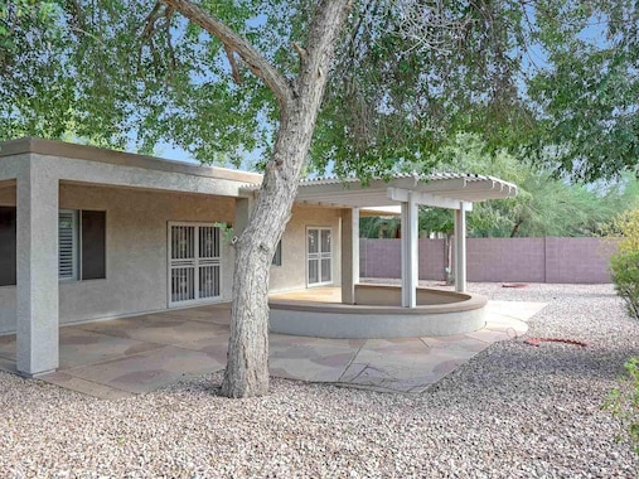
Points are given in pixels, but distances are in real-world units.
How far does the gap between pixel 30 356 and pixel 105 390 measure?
1.34 meters

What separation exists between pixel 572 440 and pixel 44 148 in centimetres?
662

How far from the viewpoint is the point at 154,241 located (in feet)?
38.0

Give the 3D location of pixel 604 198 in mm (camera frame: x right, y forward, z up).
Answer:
(14551, 27430, 2104)

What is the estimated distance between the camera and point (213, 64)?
9.45m

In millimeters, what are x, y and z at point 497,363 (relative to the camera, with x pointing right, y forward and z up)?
(2409, 7208, -1690)

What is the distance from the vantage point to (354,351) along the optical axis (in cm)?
803

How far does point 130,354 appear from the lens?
763 centimetres

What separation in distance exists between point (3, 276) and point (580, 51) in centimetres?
1002

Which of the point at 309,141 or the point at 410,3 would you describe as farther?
the point at 410,3

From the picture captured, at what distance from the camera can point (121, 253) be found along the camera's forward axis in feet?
35.5

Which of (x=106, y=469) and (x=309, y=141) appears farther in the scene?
(x=309, y=141)

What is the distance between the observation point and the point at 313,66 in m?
5.80

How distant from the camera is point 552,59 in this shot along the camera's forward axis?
749cm

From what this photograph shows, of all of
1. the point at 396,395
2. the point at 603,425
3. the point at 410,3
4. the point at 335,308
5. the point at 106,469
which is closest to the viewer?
the point at 106,469

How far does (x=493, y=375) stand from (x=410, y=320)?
259 cm

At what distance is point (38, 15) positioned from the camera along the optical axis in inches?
186

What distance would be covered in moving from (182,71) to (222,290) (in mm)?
6193

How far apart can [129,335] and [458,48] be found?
7304 millimetres

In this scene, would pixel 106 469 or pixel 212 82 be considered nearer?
pixel 106 469

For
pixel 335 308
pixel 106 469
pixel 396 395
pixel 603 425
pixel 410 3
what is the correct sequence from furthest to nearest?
pixel 335 308, pixel 410 3, pixel 396 395, pixel 603 425, pixel 106 469

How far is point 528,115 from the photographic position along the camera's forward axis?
311 inches

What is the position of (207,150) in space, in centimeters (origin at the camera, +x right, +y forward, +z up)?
(-227, 1030, 180)
